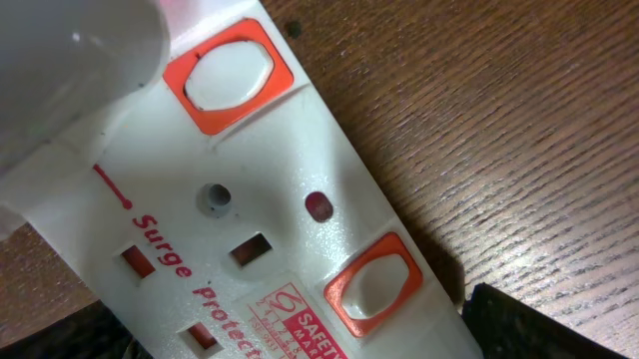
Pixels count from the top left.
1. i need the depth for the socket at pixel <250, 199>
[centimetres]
Roughly 6.6cm.
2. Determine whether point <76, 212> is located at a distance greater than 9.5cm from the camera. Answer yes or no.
No.
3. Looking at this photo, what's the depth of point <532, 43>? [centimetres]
Roughly 8.6cm.
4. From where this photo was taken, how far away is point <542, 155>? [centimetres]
Roughly 9.2cm.
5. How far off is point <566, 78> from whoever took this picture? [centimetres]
Roughly 8.8cm.
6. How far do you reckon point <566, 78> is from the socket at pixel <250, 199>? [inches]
Roughly 3.6in.
